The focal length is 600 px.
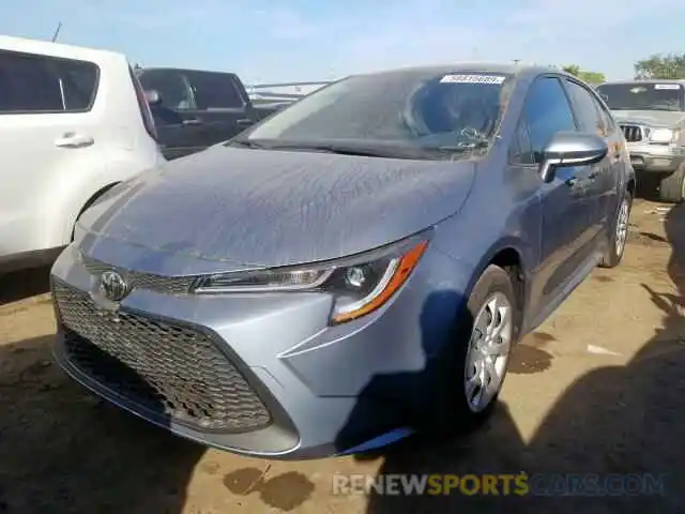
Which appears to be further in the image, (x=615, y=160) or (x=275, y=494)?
(x=615, y=160)

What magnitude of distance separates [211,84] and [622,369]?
235 inches

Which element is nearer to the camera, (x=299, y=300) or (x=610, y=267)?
(x=299, y=300)

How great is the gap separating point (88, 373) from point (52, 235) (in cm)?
186

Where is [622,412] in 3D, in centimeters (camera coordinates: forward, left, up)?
(269, -125, -70)

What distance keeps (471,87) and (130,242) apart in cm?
183

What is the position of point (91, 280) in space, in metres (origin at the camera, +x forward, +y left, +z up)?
(2.11, 0.88, -0.08)

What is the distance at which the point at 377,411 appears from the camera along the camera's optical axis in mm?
1954

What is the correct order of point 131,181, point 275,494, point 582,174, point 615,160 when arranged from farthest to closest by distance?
point 615,160 → point 582,174 → point 131,181 → point 275,494

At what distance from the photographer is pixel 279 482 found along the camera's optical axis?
2.22 metres

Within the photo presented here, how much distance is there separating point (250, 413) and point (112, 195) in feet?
4.21

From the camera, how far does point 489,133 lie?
2.65 m

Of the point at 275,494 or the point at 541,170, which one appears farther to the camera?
the point at 541,170

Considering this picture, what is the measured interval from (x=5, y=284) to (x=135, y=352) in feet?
9.81

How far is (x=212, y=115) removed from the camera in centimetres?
703

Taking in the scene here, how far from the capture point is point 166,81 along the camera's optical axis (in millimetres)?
7031

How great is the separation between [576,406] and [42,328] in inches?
117

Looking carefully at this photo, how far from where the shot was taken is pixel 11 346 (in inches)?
131

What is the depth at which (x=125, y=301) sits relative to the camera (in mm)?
1952

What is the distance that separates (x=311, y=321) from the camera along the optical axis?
1.82 meters

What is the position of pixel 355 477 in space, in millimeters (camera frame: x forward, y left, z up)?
(2244, -50, -820)

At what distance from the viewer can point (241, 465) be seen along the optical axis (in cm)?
232

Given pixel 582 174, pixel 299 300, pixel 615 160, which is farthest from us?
pixel 615 160
